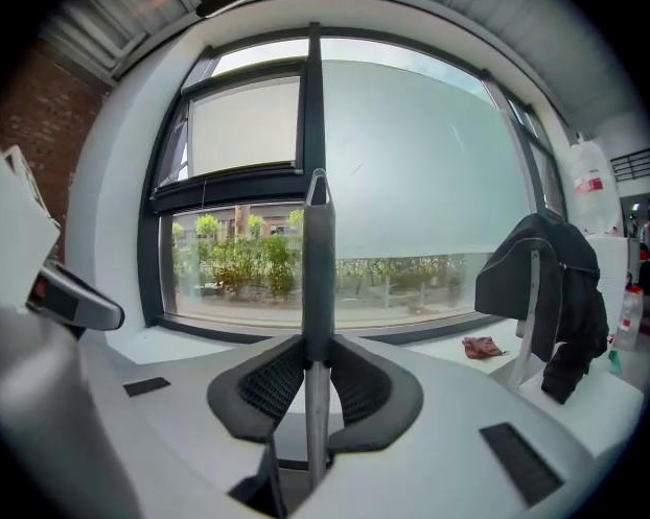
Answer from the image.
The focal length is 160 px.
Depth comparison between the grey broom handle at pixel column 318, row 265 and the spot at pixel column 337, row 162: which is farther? spot at pixel column 337, row 162
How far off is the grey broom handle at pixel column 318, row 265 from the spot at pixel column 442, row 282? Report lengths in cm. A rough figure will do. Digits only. 81
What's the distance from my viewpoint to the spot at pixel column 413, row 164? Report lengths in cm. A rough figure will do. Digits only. 63
